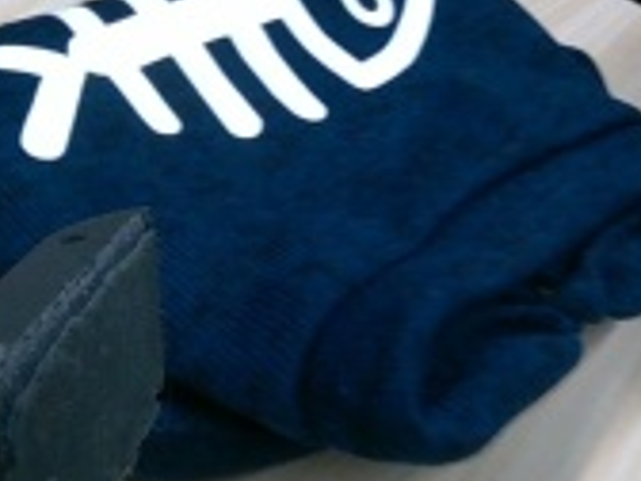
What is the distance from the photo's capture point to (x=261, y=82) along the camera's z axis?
226 millimetres

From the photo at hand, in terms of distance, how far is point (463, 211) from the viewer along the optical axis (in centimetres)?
20.6

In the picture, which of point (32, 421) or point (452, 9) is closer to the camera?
point (32, 421)

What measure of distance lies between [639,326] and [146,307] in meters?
0.19

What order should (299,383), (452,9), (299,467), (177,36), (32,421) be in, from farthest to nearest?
(452,9)
(177,36)
(299,467)
(299,383)
(32,421)

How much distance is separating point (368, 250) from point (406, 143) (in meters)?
0.05

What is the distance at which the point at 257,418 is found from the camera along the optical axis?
157 millimetres

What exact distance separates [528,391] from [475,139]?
0.269 ft

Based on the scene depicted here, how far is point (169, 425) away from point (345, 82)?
114mm

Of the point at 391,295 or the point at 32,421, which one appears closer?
the point at 32,421

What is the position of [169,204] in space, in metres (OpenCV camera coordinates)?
(-0.032, -0.008, 0.185)

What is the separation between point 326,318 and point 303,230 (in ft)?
0.10

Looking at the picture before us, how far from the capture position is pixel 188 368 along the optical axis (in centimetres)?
16.1

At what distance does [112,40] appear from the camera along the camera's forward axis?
21.7cm

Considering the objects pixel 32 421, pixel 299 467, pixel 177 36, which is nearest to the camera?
pixel 32 421

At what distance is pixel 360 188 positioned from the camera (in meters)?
0.21

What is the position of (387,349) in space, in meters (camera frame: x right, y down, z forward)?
(0.012, 0.019, 0.147)

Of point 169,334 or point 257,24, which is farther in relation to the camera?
point 257,24

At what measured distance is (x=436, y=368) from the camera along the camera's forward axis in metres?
0.15

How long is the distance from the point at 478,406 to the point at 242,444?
1.90 inches

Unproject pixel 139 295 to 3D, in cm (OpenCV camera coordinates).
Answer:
(-1.9, 0.6, 9.1)

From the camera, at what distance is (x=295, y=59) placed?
0.773 feet

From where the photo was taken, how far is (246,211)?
0.19 meters
